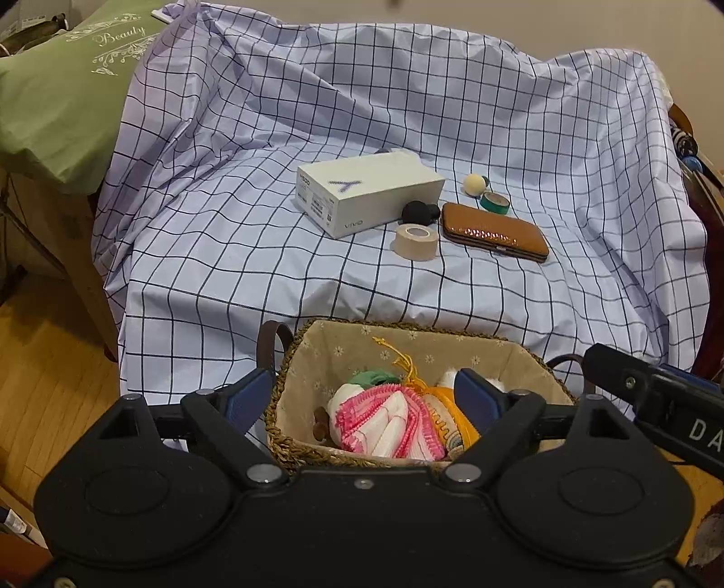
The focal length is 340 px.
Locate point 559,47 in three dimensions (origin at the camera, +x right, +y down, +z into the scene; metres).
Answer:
(0.393, -0.501, 0.460)

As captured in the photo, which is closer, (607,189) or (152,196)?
(152,196)

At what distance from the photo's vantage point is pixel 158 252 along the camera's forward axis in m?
0.340

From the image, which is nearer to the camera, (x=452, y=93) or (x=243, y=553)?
(x=243, y=553)

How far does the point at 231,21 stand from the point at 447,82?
44.0cm

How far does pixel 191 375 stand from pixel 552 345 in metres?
0.395

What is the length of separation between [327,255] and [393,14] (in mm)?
504

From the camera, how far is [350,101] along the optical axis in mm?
526

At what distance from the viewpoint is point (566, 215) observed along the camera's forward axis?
53.5 centimetres

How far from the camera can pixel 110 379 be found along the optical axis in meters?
0.753

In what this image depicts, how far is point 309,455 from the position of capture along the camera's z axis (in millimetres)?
164

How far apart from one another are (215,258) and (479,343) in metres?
0.295

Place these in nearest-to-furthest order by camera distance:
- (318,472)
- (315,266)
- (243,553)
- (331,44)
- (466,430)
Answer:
(243,553), (318,472), (466,430), (315,266), (331,44)

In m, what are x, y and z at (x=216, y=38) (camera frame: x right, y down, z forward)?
(-0.276, -0.476, 0.447)

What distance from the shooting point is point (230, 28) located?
0.454 m

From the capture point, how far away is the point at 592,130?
50.2cm

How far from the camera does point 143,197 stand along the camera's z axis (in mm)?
363

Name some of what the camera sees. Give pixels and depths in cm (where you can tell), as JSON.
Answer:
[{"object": "cream ball", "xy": [474, 184], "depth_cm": 51.5}, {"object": "woven basket", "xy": [398, 332], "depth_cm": 33.0}, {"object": "brown case", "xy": [495, 230], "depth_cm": 42.1}, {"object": "green pillow", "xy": [59, 104]}, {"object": "pink-and-white knitted cloth", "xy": [385, 418], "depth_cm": 21.9}, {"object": "beige tape roll", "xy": [416, 241], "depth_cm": 35.5}]
